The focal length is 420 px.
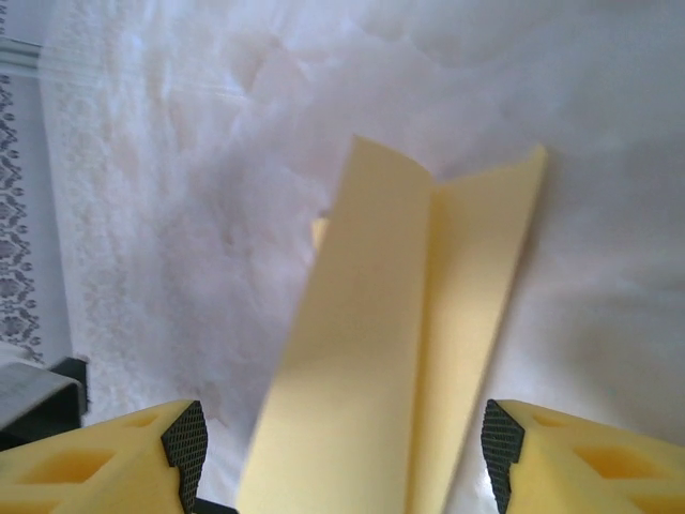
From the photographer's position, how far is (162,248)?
30.1 cm

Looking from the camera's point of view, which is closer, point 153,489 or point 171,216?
point 153,489

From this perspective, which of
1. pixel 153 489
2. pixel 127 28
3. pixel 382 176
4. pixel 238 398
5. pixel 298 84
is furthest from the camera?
pixel 127 28

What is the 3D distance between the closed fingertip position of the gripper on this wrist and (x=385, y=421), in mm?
24

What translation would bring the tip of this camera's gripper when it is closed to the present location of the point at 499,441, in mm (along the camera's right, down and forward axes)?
(31, 1, -8)

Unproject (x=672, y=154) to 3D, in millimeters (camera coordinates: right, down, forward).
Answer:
(65, -21, 82)

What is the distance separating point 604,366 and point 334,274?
65mm

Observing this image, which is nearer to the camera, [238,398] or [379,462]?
[379,462]

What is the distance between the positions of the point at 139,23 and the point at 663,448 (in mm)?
359

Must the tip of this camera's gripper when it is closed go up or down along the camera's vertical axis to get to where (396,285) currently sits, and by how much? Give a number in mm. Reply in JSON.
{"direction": "up", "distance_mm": 29}

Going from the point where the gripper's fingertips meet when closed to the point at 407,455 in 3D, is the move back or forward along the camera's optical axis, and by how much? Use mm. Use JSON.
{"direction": "forward", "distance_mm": 28}

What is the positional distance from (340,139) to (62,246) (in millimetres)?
628

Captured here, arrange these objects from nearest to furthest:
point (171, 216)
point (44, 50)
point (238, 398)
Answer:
point (238, 398) → point (171, 216) → point (44, 50)

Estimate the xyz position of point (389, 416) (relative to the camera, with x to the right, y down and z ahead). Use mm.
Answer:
(12, 42, 113)

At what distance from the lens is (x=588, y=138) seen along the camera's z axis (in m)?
0.092

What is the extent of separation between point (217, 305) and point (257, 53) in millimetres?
135

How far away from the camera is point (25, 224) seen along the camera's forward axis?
0.656 m

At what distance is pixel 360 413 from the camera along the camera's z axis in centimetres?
11.0

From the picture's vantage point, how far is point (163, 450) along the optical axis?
7.5 centimetres

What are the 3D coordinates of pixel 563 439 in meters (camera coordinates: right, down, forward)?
(0.037, 0.030, 0.071)

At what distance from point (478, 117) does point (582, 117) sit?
2.6 centimetres

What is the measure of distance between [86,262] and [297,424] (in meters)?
0.502

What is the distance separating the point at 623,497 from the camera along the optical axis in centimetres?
5.6

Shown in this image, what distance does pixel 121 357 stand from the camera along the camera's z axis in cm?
42.2

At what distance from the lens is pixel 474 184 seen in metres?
0.113

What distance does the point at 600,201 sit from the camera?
3.61 inches
